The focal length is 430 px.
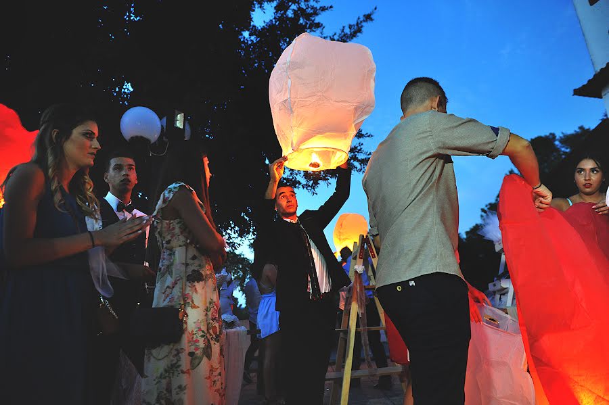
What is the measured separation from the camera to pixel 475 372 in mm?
2537

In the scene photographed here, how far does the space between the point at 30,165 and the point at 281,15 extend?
1189 cm

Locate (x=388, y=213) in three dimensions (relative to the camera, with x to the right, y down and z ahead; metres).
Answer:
(0.39, 0.05, 1.97)

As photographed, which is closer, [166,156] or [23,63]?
[166,156]

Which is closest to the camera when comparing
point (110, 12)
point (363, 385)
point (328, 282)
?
point (328, 282)

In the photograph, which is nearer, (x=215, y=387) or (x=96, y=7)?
(x=215, y=387)

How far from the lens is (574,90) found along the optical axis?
10.1 m

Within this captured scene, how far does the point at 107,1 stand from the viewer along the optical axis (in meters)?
9.44

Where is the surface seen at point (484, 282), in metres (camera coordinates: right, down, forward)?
(5.46, 2.44, 12.95)

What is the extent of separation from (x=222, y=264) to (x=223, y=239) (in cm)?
16

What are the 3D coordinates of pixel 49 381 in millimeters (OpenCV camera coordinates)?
(-890, 627, 1493)

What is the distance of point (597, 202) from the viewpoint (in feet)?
12.8

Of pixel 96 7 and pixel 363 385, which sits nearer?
pixel 363 385

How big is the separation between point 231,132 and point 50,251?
31.0 feet

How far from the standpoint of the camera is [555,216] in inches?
111

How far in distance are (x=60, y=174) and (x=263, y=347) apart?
4.21 metres

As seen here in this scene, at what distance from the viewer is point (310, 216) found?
12.2 ft

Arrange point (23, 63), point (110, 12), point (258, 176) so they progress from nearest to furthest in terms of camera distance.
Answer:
point (23, 63)
point (110, 12)
point (258, 176)

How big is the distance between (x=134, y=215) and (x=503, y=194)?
115 inches

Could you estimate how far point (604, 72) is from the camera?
9.60 metres

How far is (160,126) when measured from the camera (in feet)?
18.8

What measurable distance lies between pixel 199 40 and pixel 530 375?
9.88 m

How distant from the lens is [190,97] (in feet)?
31.1
